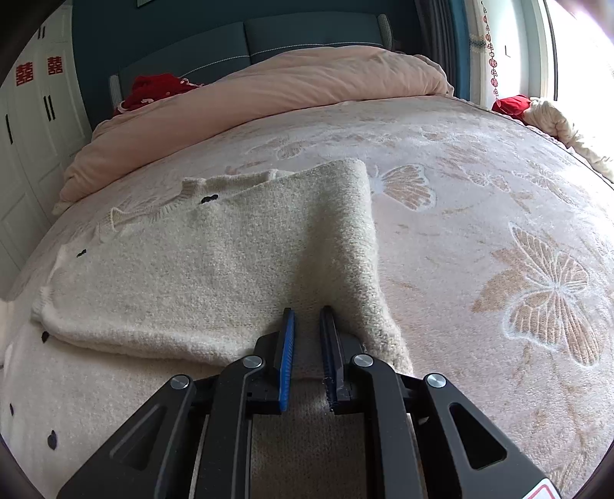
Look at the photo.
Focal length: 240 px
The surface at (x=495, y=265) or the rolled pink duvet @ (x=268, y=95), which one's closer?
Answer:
The surface at (x=495, y=265).
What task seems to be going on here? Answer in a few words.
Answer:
Folding a sweater
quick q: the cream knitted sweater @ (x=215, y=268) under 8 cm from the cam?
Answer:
No.
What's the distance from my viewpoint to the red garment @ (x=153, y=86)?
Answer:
69.3 cm.
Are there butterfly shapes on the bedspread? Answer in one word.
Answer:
Yes
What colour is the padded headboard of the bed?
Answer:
The headboard is dark green-grey.
